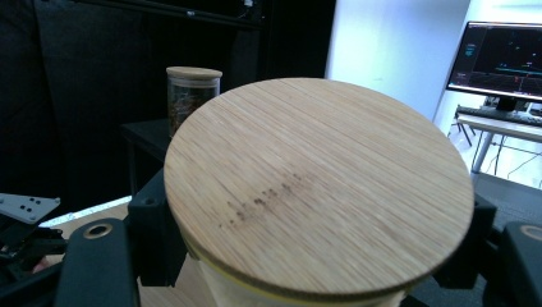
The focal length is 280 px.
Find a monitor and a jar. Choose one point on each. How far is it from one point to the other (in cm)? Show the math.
Monitor: pixel (497, 63), depth: about 141.0 cm
Jar: pixel (192, 81), depth: about 32.7 cm
Difference in the image plane: about 131.1 cm
Depth difference = 141.0 - 32.7 = 108.3 cm
Straight-line distance = sqrt(difference in the image plane^2 + depth difference^2) = sqrt(131.1^2 + 108.3^2) = 170.0 cm
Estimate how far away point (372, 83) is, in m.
1.701
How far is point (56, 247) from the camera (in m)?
0.377
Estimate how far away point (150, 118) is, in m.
1.336
